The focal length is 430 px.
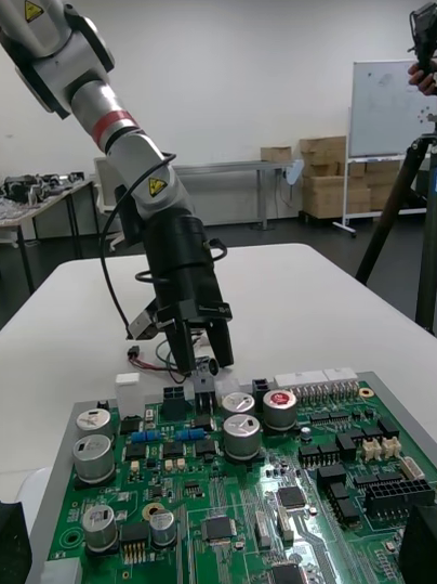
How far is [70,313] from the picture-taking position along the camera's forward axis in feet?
2.705

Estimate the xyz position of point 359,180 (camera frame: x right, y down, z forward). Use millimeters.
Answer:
(1630, -1285, 4947)

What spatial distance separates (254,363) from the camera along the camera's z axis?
0.597 meters

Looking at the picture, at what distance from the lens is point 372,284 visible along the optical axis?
319.4 centimetres

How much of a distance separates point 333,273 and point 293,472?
83.0cm

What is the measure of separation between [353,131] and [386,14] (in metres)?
1.708

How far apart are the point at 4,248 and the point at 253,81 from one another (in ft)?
11.310

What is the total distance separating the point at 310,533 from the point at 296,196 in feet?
18.025

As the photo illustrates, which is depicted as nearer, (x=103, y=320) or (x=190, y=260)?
(x=190, y=260)

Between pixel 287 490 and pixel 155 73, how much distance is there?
536.8cm

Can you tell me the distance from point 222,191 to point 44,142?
207.6cm

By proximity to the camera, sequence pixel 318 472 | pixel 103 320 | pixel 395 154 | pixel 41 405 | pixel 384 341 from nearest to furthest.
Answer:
pixel 318 472 → pixel 41 405 → pixel 384 341 → pixel 103 320 → pixel 395 154

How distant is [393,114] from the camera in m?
4.495

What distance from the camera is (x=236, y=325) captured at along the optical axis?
727mm

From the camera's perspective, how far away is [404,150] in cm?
462.9

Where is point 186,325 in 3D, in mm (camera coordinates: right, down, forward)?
(-39, 41, 516)

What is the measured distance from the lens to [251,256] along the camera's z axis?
1169mm

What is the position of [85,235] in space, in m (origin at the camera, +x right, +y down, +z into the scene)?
(-1.582, -0.670, 5.113)

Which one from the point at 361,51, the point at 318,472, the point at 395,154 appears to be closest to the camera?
the point at 318,472

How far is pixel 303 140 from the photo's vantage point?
5.173m

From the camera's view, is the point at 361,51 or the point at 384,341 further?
the point at 361,51

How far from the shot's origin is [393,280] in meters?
3.247

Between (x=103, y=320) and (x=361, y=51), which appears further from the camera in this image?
(x=361, y=51)
